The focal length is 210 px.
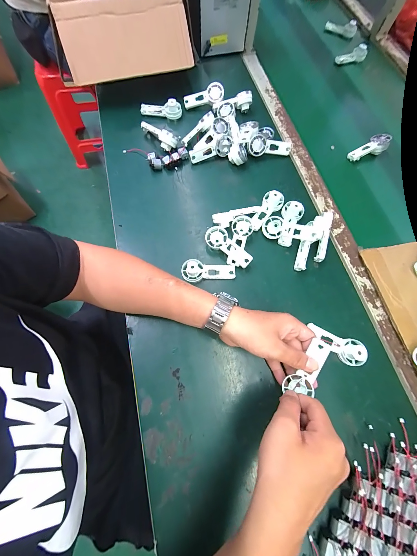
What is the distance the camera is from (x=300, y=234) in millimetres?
368

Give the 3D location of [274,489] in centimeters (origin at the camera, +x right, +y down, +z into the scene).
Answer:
(6.0, 19.1, 19.0)

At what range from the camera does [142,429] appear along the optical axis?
0.994 ft

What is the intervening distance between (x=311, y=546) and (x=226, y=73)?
97.0cm

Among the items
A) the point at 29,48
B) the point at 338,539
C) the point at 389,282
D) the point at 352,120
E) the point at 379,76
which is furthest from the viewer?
the point at 29,48

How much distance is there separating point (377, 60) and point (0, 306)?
1.07 m

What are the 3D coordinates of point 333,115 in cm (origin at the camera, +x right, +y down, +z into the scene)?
(44.2, -57.4, 74.6)

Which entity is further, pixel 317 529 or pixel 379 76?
pixel 379 76

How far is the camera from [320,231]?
37.6cm

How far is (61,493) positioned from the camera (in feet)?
0.69

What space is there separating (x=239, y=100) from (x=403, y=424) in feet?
2.20

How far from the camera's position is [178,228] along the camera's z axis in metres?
0.41

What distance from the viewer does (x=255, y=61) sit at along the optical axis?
59.3 centimetres

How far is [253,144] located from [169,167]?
18.4cm

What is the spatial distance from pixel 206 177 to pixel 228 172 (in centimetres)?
4.7

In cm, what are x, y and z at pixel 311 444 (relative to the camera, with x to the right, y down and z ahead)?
(10.1, 16.2, 20.6)

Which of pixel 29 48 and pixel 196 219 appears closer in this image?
pixel 196 219

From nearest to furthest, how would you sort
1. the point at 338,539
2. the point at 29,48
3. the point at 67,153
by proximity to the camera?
the point at 338,539 < the point at 29,48 < the point at 67,153

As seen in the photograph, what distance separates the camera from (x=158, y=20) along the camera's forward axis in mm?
460

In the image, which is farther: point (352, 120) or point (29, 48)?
point (29, 48)

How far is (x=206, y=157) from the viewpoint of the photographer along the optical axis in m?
0.46

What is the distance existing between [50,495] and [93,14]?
0.78 meters

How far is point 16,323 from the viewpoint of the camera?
22.0cm
